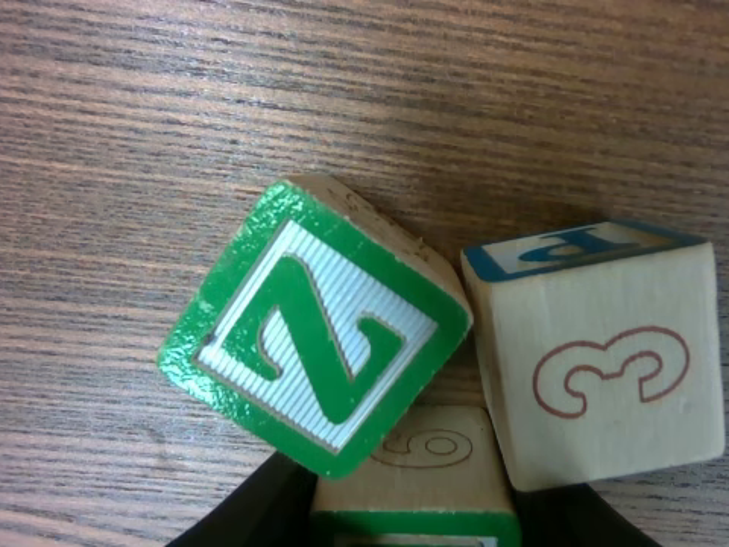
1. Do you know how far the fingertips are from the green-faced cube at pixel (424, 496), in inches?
1.1 inches
